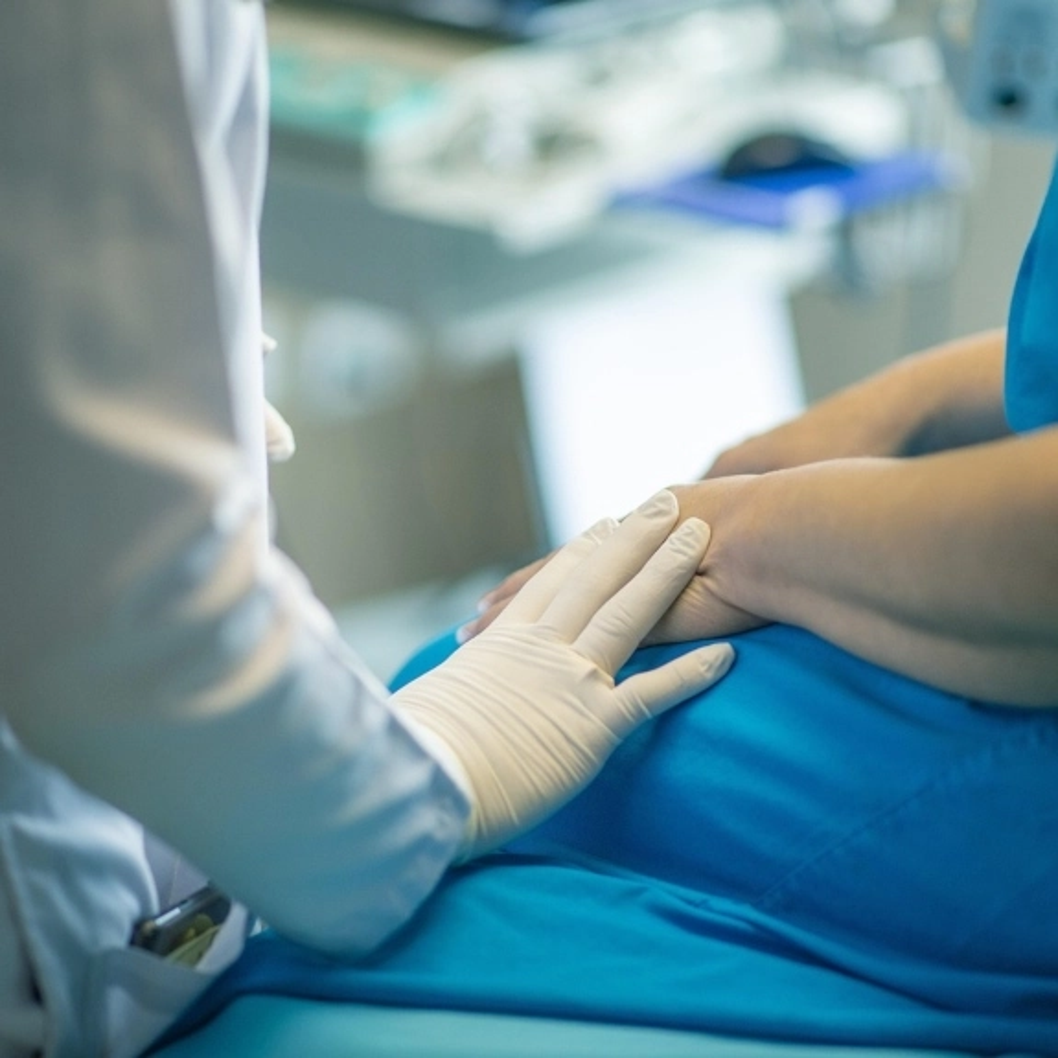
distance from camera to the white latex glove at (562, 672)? approximately 41.8 in
